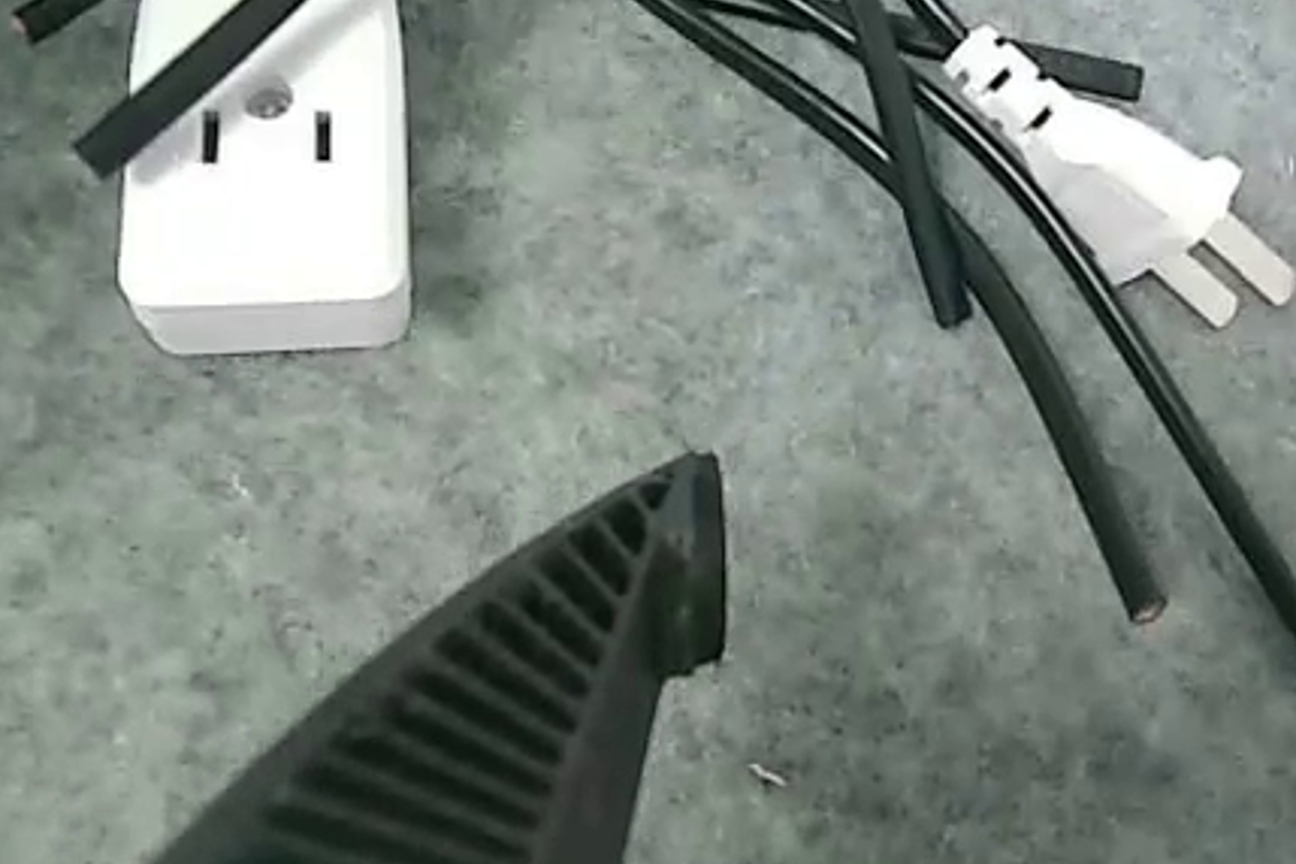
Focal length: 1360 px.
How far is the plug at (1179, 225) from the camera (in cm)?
19.3
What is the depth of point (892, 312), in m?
0.18
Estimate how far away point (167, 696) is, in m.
0.15
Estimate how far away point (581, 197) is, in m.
0.18
